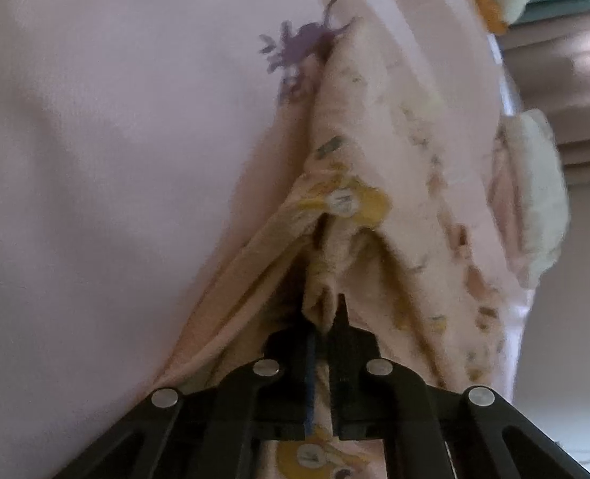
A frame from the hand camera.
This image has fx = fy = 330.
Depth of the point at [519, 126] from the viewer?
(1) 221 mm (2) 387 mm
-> (2) 387 mm
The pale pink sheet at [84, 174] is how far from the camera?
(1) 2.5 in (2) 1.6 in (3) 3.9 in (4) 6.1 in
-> (1) 2.5 in
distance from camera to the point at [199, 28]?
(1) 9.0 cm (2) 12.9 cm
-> (1) 9.0 cm
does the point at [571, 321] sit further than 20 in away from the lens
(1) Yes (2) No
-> (1) Yes
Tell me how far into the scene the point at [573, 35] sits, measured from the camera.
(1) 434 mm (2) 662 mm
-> (2) 662 mm
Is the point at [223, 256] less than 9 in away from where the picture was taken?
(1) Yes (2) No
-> (1) Yes
